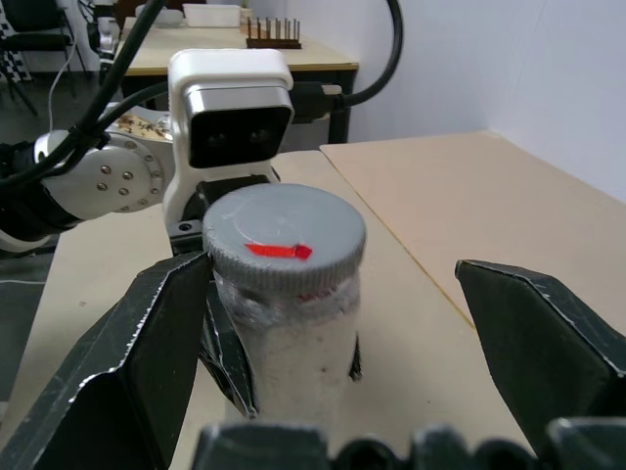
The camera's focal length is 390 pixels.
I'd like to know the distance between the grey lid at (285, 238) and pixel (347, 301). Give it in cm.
Around 2.4 centimetres, point to point.
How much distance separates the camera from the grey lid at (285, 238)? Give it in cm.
Maybe 10.5 centimetres.
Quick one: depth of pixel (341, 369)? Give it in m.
Roughly 0.121 metres from the viewpoint.
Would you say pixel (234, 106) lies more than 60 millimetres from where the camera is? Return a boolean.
true
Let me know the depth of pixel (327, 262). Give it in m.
I'd say 0.097 metres.
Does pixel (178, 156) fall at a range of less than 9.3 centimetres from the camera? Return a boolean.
false
